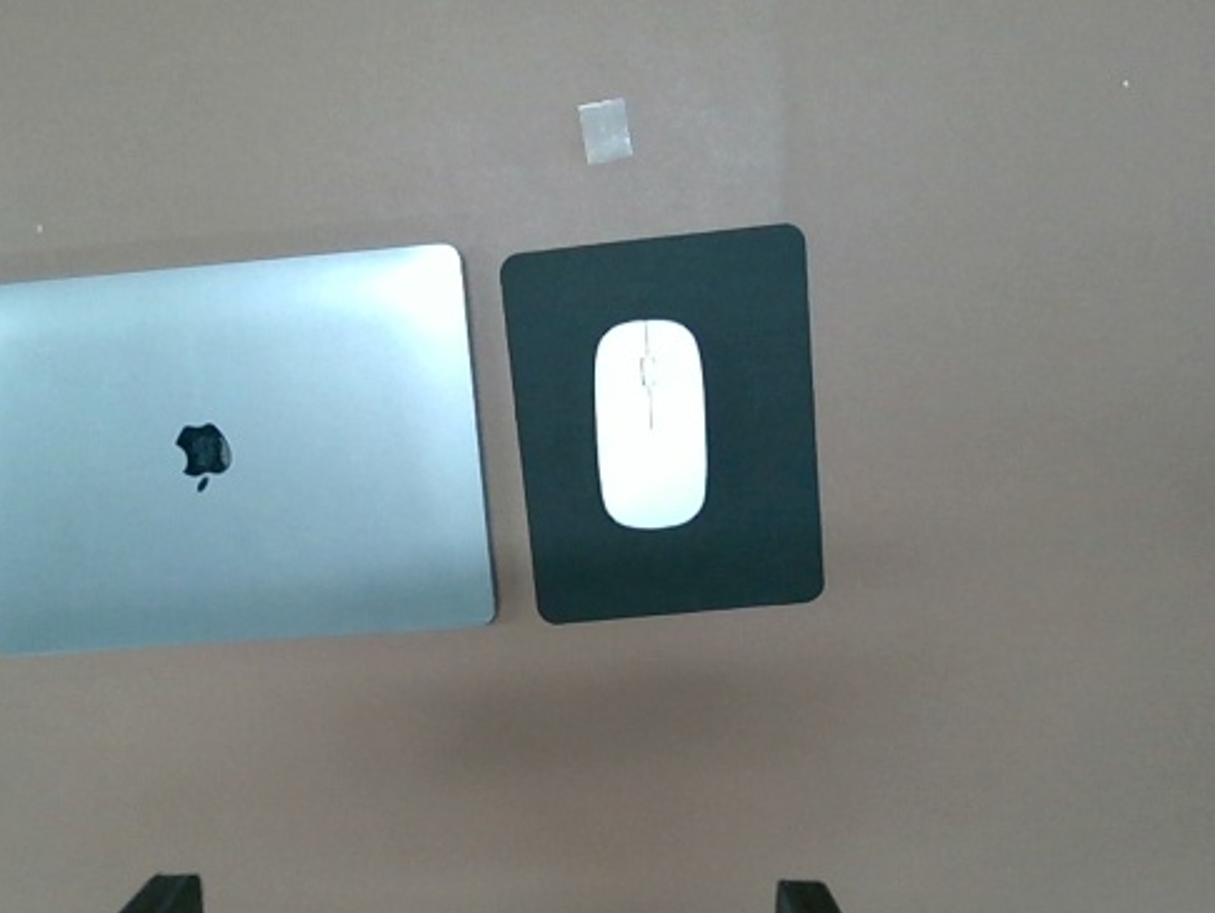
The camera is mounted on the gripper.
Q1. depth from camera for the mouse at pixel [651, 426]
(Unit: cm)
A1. 53.7 cm

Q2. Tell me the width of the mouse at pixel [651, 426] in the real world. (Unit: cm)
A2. 5.9 cm

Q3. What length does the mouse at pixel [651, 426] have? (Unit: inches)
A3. 4.5 in

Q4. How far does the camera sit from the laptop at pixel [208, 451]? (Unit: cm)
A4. 54.3 cm

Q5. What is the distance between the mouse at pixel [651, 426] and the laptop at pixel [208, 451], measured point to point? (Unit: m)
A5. 0.248 m

